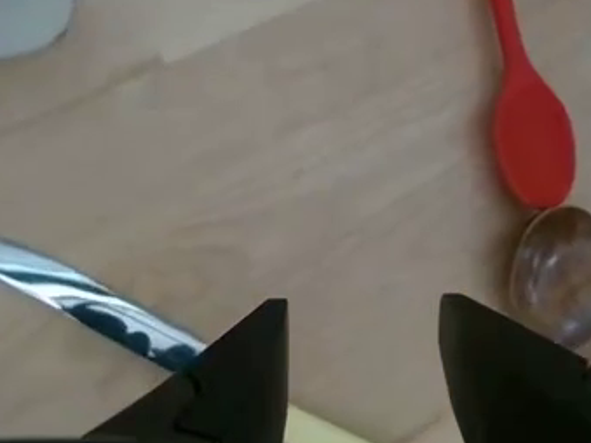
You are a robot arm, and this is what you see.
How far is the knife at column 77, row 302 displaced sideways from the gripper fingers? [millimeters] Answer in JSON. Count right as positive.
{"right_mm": -96}
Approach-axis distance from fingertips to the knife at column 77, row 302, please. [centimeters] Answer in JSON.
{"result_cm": 8.9}
